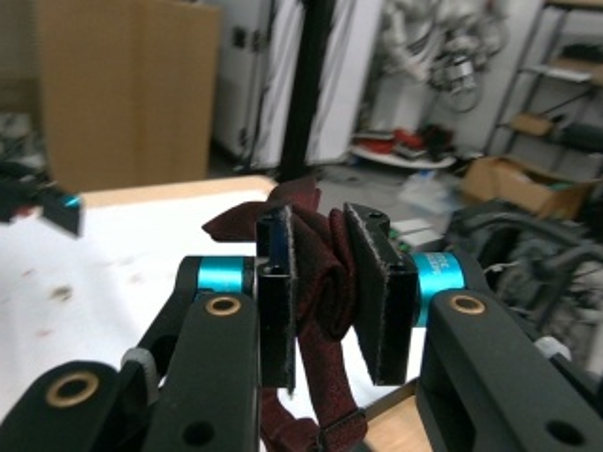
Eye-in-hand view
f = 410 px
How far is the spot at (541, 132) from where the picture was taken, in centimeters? About 269.0 centimeters
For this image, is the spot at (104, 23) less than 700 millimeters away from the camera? No
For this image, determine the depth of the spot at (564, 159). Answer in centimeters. About 268.9 centimeters
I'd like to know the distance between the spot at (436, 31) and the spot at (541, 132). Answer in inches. About 37.8 inches
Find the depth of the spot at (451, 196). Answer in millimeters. About 2725 millimeters
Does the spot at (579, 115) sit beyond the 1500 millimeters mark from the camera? Yes
